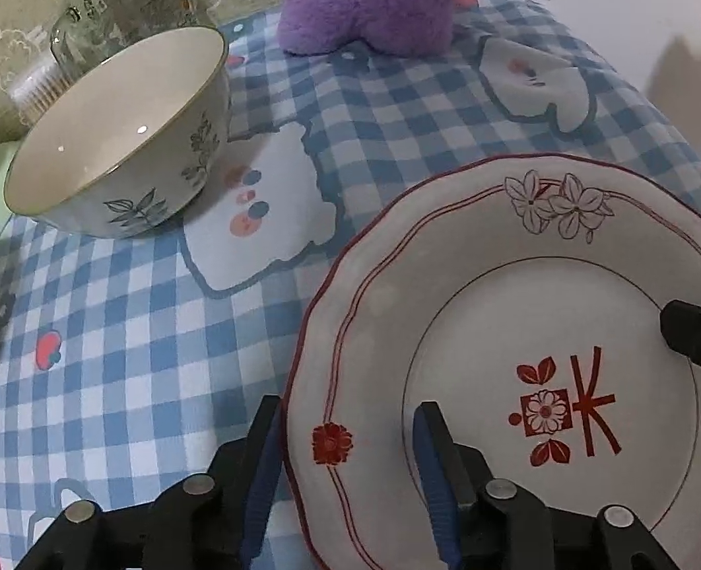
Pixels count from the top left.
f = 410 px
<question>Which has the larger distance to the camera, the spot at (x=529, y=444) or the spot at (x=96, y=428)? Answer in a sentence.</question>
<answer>Between the spot at (x=529, y=444) and the spot at (x=96, y=428), the greater distance from the camera belongs to the spot at (x=96, y=428).</answer>
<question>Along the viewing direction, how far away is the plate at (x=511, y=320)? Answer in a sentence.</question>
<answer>The image puts the plate at (x=511, y=320) at a depth of 0.133m.</answer>
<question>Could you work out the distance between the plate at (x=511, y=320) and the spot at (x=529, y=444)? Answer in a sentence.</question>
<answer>The real-world distance between the plate at (x=511, y=320) and the spot at (x=529, y=444) is approximately 0.043m.</answer>
